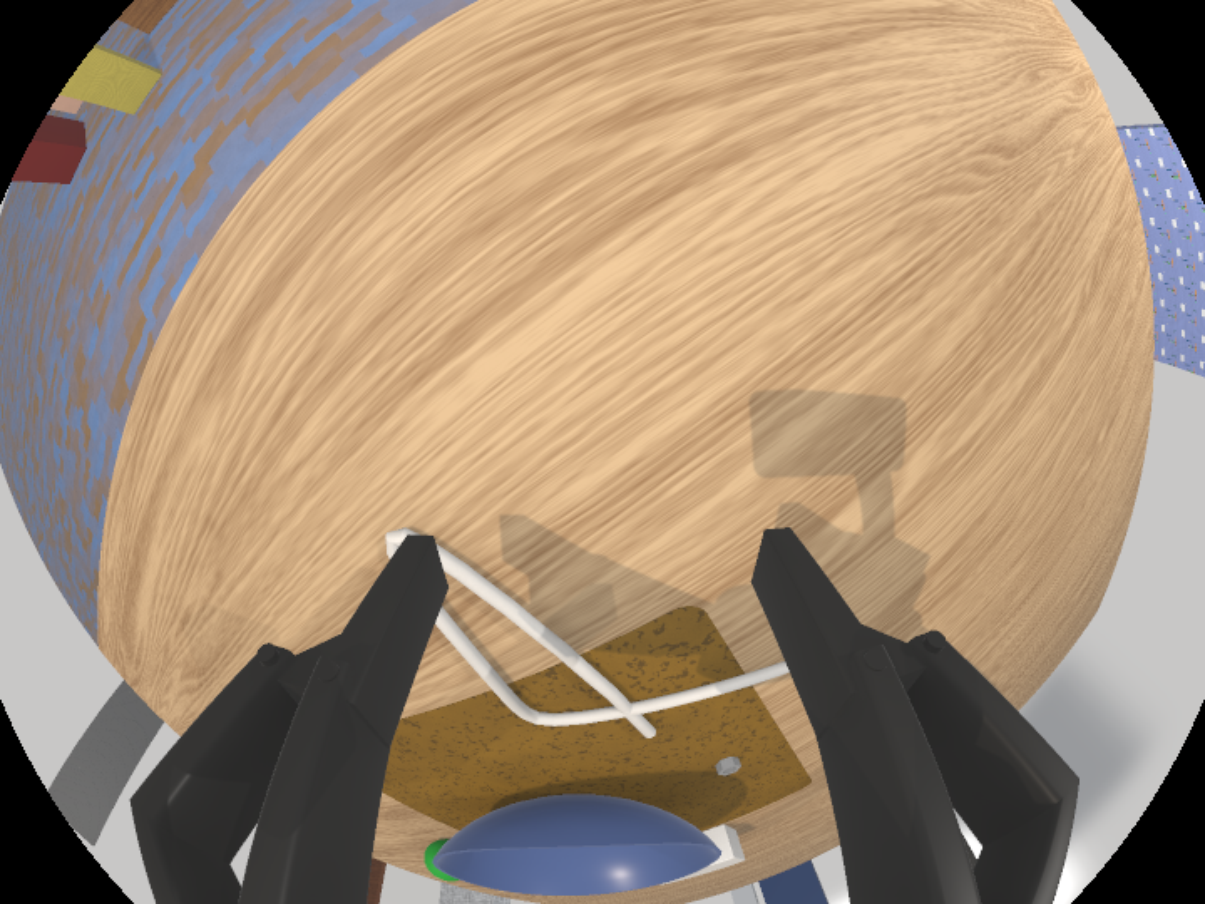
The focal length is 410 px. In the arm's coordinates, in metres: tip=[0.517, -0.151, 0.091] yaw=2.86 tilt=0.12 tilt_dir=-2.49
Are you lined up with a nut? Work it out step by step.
Nut: pixel (728, 765)
Spot straight below the gripper: (591, 509)
Offset right in the image ≈ 0.075 m
Offset up in the image ≈ -0.178 m
Image right, in the arm's axes = (cos(yaw), sin(yaw)) = (cos(2.86), sin(2.86)) = (-0.961, 0.278)
Image up, in the arm's axes = (-sin(yaw), cos(yaw)) = (-0.278, -0.961)
Move = offset right * image right + offset up * image up = 0.075 * (-0.961, 0.278) + (-0.178) * (-0.278, -0.961) = (-0.023, 0.192) m
Goal = tip + move = (0.517, -0.151) + (-0.023, 0.192) = (0.494, 0.041) m
Length of the move = sqrt((-0.023)^2 + 0.192^2) = 0.193 m
Lined up (within 0.02 m)? 0.193 >= 0.02, so no
